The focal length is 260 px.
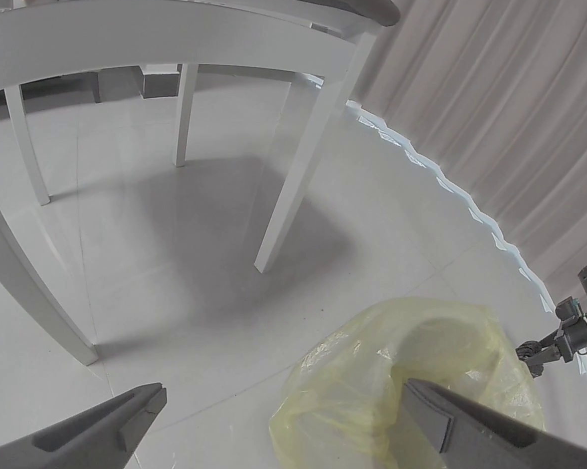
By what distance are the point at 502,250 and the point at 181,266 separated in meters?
1.32

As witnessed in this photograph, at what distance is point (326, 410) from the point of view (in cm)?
14.1

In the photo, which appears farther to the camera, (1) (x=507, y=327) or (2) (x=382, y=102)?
(2) (x=382, y=102)

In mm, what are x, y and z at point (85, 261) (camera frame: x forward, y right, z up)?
(371, -361, -41)

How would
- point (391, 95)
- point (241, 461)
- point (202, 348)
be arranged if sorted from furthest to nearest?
point (391, 95), point (202, 348), point (241, 461)

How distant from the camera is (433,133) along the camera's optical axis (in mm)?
1250

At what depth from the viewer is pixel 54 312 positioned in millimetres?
186

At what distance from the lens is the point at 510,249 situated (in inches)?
41.51

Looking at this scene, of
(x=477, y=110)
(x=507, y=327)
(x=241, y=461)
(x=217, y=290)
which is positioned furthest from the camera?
(x=477, y=110)

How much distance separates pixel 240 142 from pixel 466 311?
2.498 feet

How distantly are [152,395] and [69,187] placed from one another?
615 mm

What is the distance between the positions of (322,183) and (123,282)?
1.976 ft

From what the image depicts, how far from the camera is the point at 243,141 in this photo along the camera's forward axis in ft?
2.69

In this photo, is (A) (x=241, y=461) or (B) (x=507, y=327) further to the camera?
(B) (x=507, y=327)

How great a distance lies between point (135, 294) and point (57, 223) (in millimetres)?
239

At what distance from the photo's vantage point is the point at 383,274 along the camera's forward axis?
603mm

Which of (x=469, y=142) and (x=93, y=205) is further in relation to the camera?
(x=469, y=142)

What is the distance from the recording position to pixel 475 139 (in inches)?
42.69

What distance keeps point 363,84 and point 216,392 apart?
1771mm

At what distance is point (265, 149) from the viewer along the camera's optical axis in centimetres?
82.6

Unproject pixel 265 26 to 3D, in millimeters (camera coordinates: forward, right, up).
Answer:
(158, -18, 148)

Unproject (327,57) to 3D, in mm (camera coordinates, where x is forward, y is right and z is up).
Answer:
(219, 33, 165)

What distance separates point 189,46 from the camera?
135 millimetres
